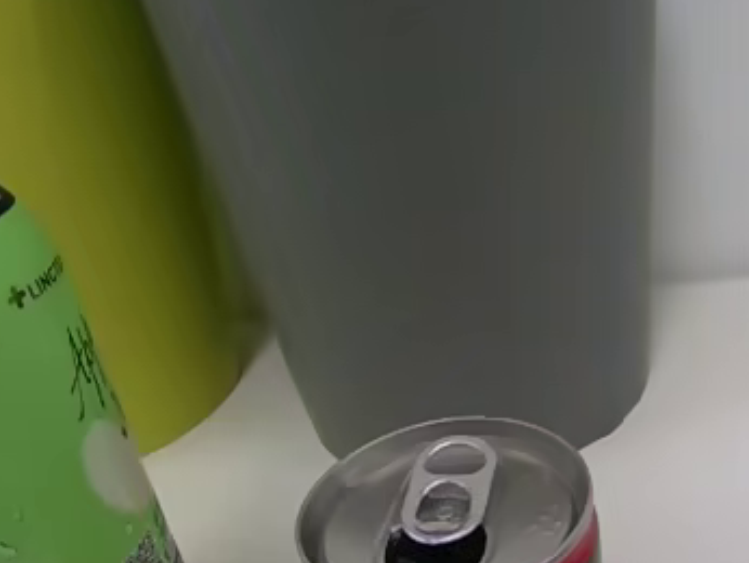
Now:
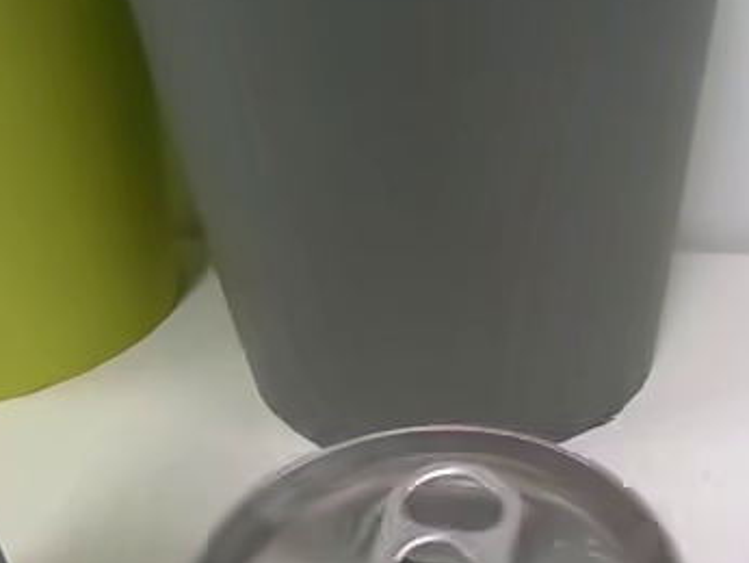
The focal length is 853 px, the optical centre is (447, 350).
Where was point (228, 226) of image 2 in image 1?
[288, 306]
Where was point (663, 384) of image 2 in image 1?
[655, 396]
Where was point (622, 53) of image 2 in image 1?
[578, 140]
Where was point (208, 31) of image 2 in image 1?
[265, 161]
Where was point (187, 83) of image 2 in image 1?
[249, 200]
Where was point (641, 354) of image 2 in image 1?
[633, 372]
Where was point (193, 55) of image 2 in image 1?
[254, 179]
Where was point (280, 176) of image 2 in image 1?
[328, 262]
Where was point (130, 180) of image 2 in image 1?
[196, 279]
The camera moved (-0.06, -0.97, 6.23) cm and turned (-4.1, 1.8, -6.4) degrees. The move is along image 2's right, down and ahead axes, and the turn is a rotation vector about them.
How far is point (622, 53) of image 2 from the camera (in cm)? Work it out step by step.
In image 1: (578, 140)
Lens distortion: small
Without the rotation = (578, 140) rotated by (4.1, -1.8, 6.4) degrees = (579, 90)
Shift in x = 579 − 622 = -43 px
Pixels from centre = 579 − 447 = 132 px
Depth = (focal length × move right − pixels from centre × move ahead) / shift = (853 × (-0.06) − 132 × 6.23) / (-43) = (-51.18 − 822.36) / (-43) = -873.54 / (-43) = 20.3 cm
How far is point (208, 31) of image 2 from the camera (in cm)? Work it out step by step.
In image 1: (265, 161)
Lens distortion: small
Without the rotation = (265, 161) rotated by (4.1, -1.8, 6.4) degrees = (259, 73)
Shift in x = 259 − 208 = 51 px
Pixels from centre = 259 − 447 = -188 px
Depth = (focal length × move right − pixels from centre × move ahead) / shift = (853 × (-0.06) − (-188) × 6.23) / 51 = (-51.18 − (-1171.24)) / 51 = 1120.06 / 51 = 22.0 cm
